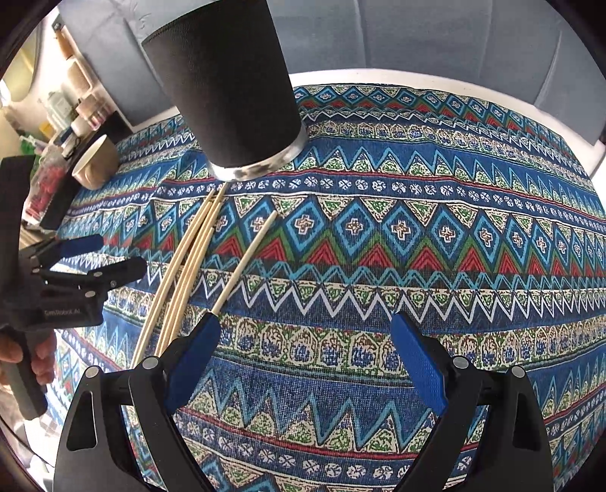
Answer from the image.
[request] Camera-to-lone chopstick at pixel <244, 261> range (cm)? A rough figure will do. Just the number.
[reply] 16
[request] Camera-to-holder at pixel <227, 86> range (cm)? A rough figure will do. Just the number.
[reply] 13
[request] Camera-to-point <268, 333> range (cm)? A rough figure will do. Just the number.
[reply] 14
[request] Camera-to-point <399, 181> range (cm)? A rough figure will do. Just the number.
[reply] 17
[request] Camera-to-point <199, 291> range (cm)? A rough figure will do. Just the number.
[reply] 16
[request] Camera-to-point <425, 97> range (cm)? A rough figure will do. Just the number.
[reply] 22
